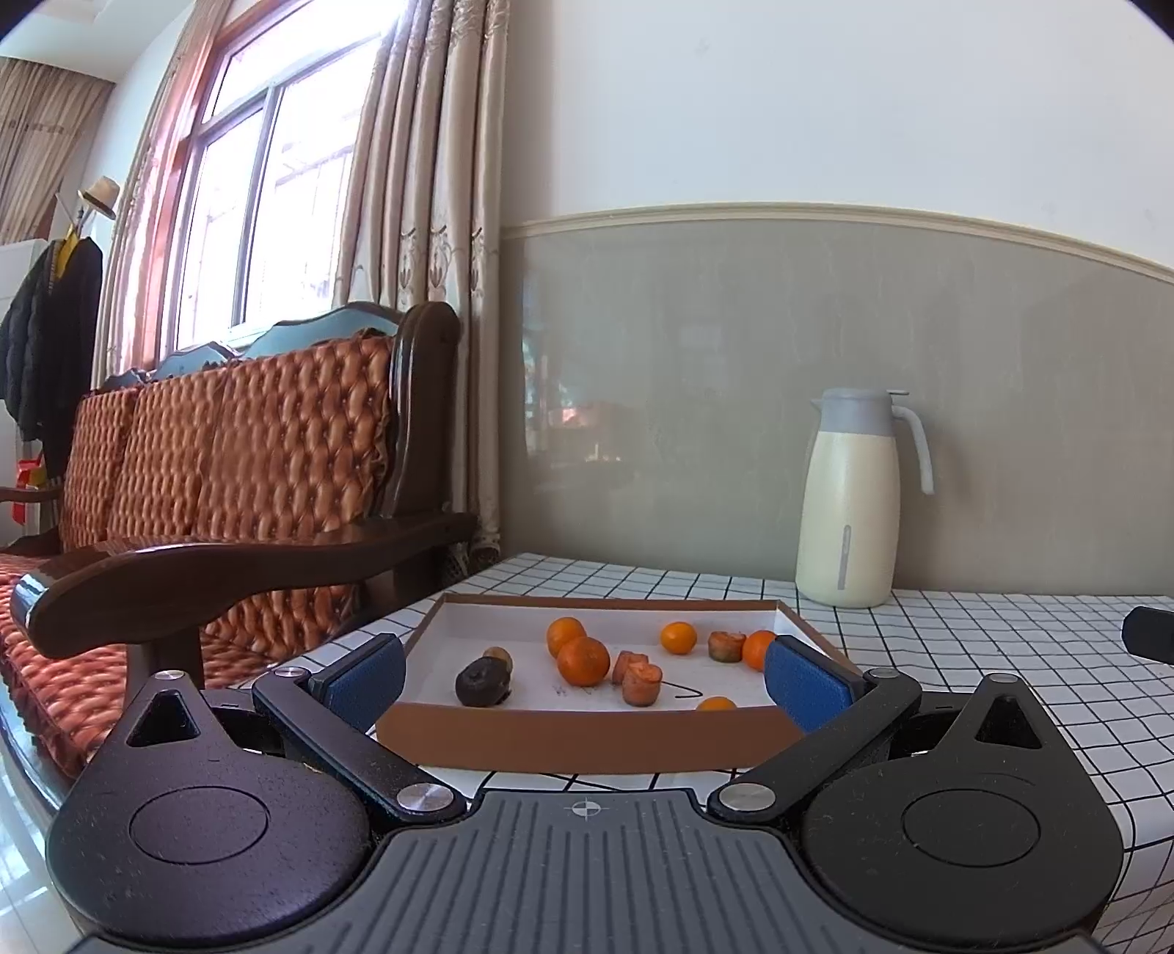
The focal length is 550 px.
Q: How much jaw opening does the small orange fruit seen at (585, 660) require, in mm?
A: 42
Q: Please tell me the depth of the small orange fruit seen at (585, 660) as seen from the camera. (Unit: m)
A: 0.423
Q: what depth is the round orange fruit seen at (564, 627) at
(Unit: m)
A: 0.464
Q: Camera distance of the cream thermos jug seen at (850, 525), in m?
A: 0.611
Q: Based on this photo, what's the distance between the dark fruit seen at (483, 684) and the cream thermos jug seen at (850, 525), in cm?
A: 46.7
